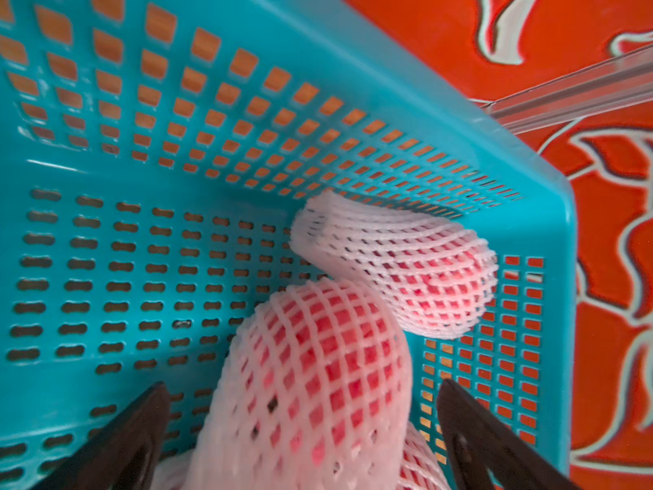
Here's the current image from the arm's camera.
Between point 610,425 and point 185,349, which is further from where the shot was taken? Point 610,425
How far off is point 378,60 from whoever took this picture, in millimeters? 82 millimetres
How far do you reckon point 155,168 is from point 378,60, in millimeters? 107 millimetres
